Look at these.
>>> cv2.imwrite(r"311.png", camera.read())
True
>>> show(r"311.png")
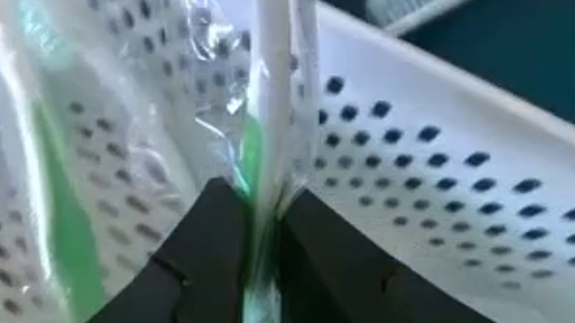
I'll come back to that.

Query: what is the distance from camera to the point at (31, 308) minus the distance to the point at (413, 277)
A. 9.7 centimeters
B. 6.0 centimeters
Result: A
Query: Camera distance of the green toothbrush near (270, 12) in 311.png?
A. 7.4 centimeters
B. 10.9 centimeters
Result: B
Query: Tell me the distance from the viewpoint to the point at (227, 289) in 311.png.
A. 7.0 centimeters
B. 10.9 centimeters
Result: A
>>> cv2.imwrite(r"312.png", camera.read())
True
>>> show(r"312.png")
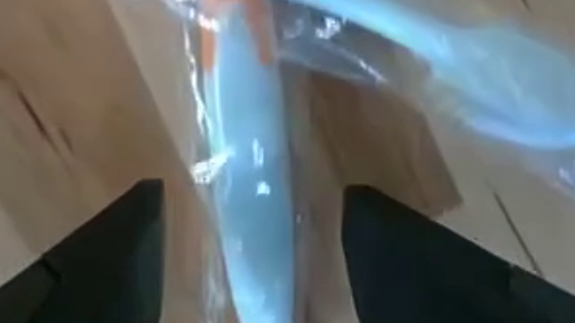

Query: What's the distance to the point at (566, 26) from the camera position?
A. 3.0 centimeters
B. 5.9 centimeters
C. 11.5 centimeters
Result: C
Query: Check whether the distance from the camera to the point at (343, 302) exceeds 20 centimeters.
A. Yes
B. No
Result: B
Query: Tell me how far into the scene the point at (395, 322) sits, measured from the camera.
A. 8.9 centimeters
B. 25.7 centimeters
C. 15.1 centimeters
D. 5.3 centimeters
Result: A
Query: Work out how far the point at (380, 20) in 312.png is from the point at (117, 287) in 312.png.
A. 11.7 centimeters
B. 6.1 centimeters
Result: B
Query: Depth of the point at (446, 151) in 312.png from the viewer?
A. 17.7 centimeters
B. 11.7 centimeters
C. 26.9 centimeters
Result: B
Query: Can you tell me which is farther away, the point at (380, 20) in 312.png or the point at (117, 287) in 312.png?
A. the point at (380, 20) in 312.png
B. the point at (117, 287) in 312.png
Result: A
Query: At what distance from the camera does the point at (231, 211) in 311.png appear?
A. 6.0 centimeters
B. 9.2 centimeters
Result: B
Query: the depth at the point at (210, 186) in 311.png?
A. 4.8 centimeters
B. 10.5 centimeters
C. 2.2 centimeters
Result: B
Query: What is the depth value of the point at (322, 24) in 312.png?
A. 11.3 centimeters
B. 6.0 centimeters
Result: A
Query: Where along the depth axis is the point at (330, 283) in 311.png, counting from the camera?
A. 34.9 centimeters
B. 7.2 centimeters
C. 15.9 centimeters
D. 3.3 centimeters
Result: B
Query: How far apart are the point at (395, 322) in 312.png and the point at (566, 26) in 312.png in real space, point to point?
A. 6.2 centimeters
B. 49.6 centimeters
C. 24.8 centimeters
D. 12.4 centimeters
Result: A
